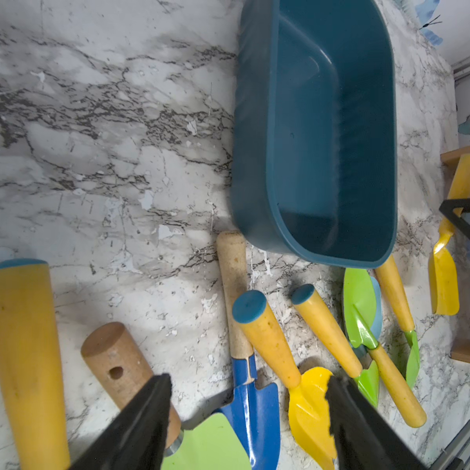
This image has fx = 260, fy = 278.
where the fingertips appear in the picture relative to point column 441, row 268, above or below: below
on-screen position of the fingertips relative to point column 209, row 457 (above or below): above
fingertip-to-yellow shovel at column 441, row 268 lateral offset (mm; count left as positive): -264
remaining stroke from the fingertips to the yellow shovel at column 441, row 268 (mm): 241
